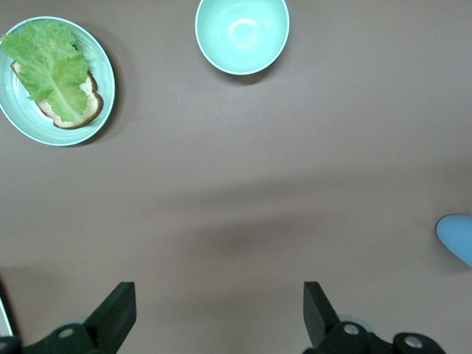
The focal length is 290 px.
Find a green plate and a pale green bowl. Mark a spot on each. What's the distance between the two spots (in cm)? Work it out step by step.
Green plate: pixel (20, 110), depth ≈ 47.5 cm
Pale green bowl: pixel (241, 35), depth ≈ 44.6 cm
Difference in the image plane ≈ 38.7 cm
Depth difference = 47.5 - 44.6 = 2.9 cm
Total distance = √(difference in the image plane² + depth difference²) = √(38.7² + 2.9²) = 38.8 cm
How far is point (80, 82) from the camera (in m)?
0.46
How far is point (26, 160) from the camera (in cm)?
50.5
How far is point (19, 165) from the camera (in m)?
0.51
